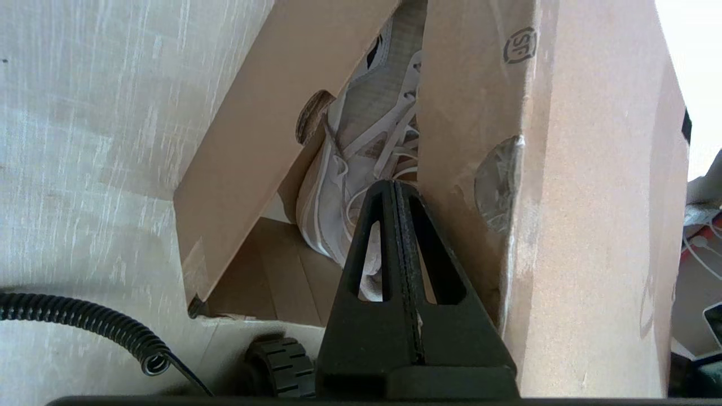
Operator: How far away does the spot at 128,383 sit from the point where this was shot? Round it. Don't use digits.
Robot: Forty-six centimetres.
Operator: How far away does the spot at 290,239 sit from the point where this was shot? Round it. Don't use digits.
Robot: Thirty-five centimetres.
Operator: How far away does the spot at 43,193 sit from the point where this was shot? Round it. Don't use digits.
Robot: Twenty-seven centimetres.
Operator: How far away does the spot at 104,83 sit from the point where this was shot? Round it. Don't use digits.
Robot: Twenty-four centimetres.
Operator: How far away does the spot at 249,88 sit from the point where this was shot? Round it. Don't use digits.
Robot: Twenty-five centimetres.
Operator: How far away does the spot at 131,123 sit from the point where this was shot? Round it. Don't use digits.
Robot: Twenty-seven centimetres.
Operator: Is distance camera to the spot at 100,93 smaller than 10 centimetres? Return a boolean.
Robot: False
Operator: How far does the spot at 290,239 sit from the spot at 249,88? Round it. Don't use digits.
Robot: Fifteen centimetres.
